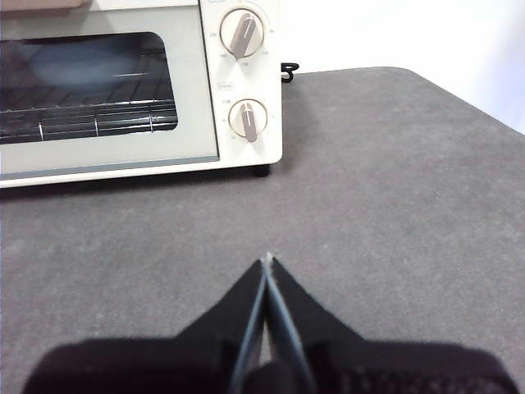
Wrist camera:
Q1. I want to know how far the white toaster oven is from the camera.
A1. 31.0 cm.

